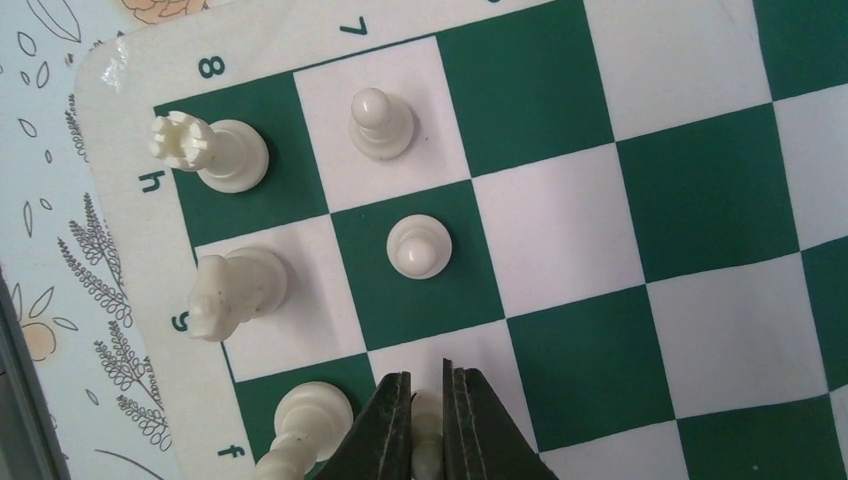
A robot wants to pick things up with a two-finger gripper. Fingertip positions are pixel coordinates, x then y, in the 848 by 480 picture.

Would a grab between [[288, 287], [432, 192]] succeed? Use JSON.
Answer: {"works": false, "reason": "finger_hits_object"}

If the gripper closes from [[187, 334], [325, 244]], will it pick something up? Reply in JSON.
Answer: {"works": true}

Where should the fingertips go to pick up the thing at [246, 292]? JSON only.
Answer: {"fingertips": [[152, 326], [354, 234]]}

